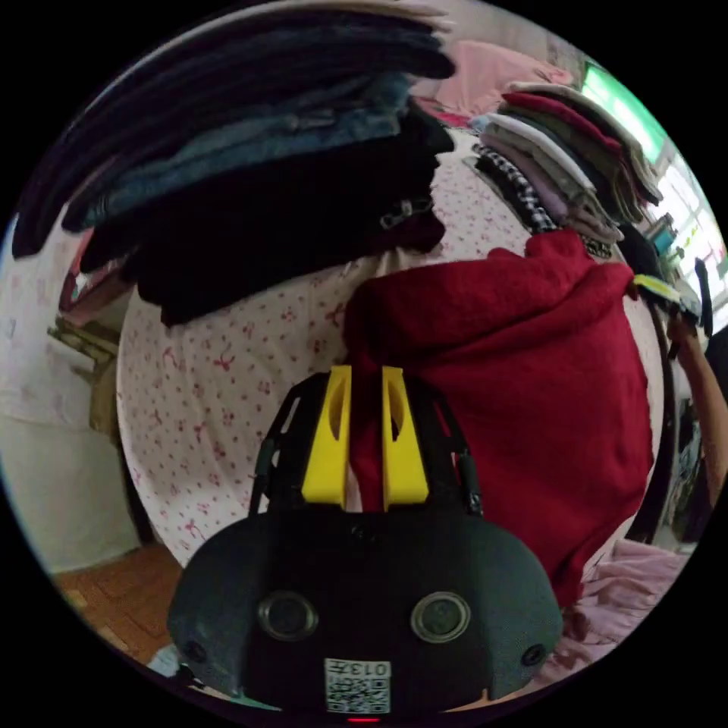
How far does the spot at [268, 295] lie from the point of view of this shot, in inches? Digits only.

8

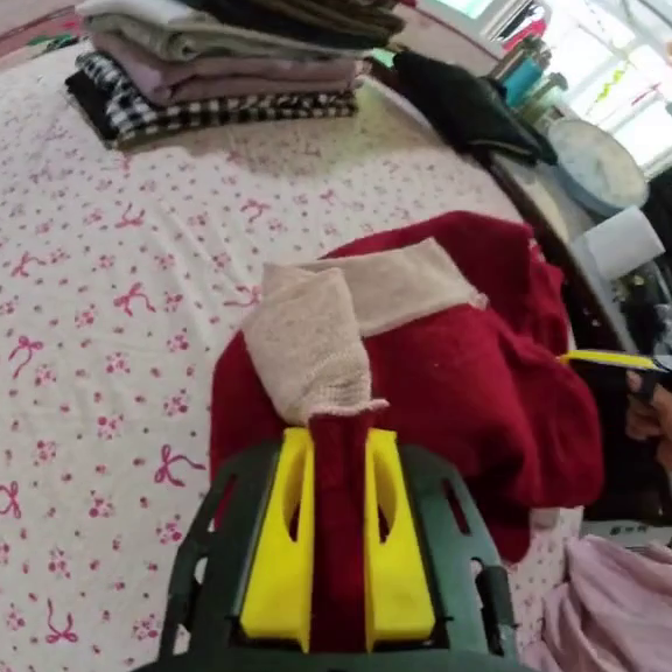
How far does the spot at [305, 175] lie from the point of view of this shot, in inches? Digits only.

13

